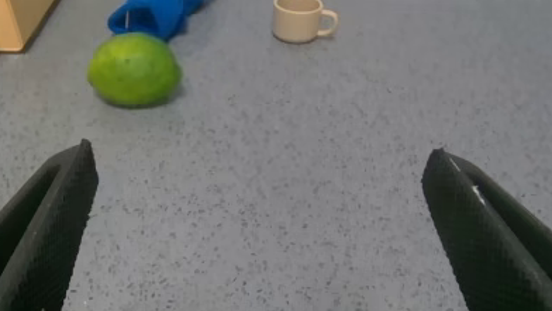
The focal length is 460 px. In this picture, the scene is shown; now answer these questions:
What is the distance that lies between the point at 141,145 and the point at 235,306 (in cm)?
17.3

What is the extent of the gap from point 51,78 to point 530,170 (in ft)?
1.478

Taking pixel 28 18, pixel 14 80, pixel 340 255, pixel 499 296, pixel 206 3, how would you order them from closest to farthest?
pixel 499 296, pixel 340 255, pixel 14 80, pixel 28 18, pixel 206 3

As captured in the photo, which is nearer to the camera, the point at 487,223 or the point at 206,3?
the point at 487,223

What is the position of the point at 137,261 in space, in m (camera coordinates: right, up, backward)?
(-0.093, -0.071, -0.296)

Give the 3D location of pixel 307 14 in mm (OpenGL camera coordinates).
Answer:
(32, 153, -516)

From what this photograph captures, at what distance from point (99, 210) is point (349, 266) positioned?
0.184 meters

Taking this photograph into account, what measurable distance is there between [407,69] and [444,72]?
38 mm

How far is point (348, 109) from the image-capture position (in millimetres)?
446

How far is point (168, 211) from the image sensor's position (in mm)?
332

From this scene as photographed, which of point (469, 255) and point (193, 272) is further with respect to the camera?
point (193, 272)

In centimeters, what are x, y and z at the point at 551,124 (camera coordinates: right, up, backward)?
(25.1, 2.7, -45.1)

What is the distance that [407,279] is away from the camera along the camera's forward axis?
306 mm

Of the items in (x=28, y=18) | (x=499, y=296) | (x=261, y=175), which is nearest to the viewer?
(x=499, y=296)

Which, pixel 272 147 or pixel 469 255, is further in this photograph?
pixel 272 147

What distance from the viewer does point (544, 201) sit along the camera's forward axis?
0.371 meters

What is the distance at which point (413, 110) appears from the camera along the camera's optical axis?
17.85 inches

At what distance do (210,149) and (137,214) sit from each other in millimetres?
90

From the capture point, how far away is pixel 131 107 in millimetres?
423

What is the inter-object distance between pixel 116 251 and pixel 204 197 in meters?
0.078

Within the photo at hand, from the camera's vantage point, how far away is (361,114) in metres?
0.442

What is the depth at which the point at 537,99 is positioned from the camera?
0.483 metres

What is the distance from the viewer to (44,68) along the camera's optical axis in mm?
466
